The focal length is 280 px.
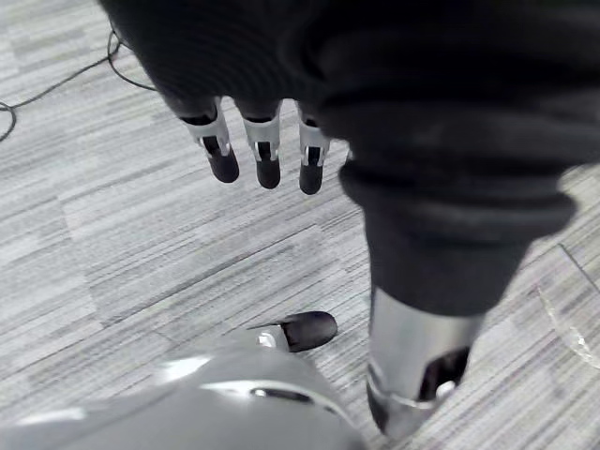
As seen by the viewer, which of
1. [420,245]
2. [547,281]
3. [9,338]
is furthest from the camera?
[547,281]

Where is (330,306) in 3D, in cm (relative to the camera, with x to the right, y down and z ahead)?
(4.7, 14.6, 59.1)

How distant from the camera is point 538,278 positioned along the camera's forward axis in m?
0.648

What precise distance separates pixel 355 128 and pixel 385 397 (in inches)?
3.80

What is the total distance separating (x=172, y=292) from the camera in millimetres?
578

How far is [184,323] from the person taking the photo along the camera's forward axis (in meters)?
0.559

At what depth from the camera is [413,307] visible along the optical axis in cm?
6.1

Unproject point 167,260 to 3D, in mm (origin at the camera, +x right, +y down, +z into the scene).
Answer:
(-298, 51, 602)

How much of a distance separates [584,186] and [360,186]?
40.31 inches

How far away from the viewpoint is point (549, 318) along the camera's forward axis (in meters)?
0.616

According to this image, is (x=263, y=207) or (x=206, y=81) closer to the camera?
(x=206, y=81)

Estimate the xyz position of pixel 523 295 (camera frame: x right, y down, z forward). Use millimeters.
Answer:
(479, 132, 630)

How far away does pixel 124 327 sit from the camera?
21.59 inches

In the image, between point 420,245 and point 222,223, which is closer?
point 420,245

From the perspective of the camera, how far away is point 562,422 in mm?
543

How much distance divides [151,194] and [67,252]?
0.665 feet

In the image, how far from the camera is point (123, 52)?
81.5 centimetres

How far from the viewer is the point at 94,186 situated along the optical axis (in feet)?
2.149

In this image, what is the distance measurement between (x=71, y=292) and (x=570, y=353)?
102.9 centimetres

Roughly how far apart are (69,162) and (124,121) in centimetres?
16.2

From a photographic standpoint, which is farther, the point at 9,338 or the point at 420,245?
the point at 9,338

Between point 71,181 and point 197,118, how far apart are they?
2.490 feet

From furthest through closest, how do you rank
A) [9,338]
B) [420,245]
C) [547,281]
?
1. [547,281]
2. [9,338]
3. [420,245]
